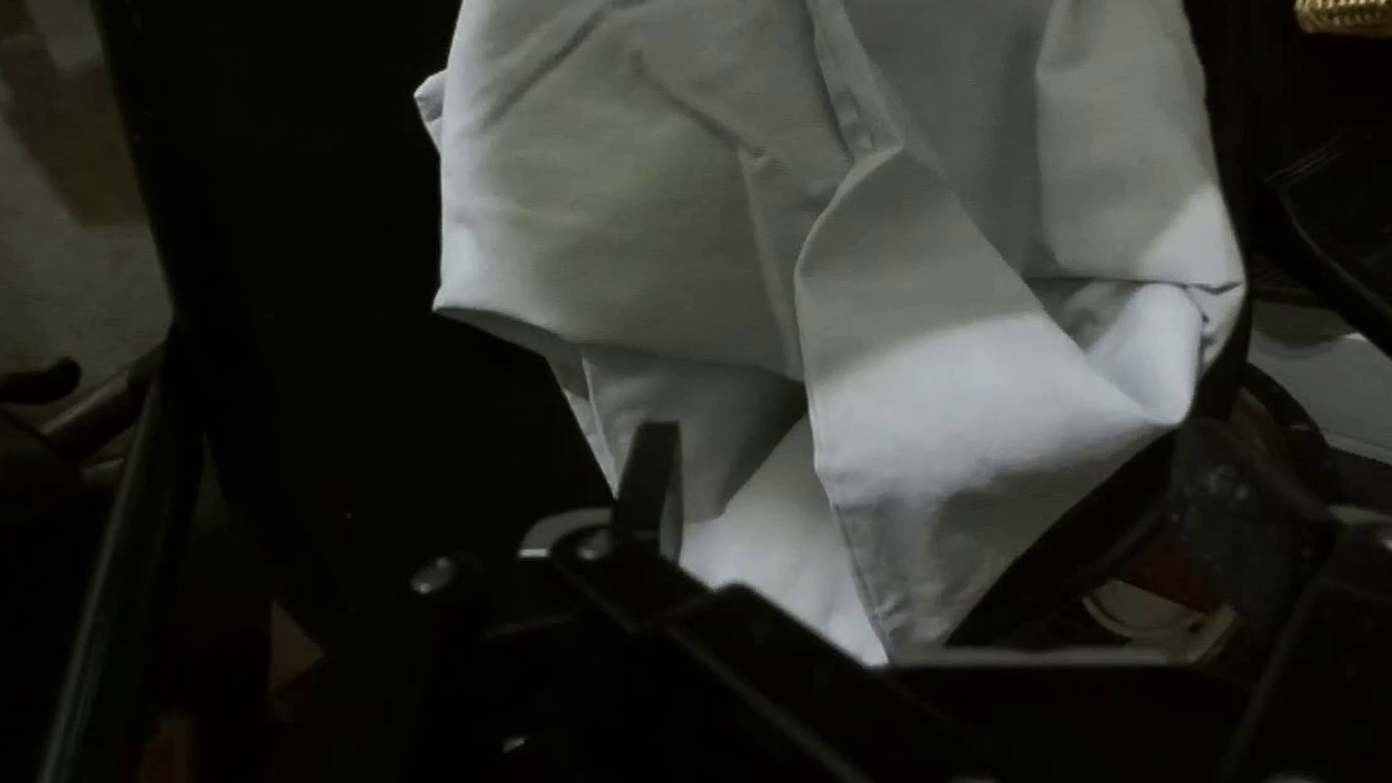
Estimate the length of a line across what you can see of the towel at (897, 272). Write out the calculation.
Real size ≈ 22.0 cm
Edges: (442, 272), (1241, 272)
Size in the image = 1241 - 442 = 799 px
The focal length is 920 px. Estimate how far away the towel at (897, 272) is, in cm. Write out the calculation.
Depth = focal length * real size / size in the image = 920 * 22.0 / 799 = 25.3 cm
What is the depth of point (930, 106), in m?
0.27
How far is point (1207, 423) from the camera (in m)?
0.15
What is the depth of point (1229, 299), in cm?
22.7
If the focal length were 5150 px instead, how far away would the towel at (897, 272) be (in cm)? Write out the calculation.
Depth = focal length * real size / size in the image = 5150 * 22.0 / 799 = 141.8 cm
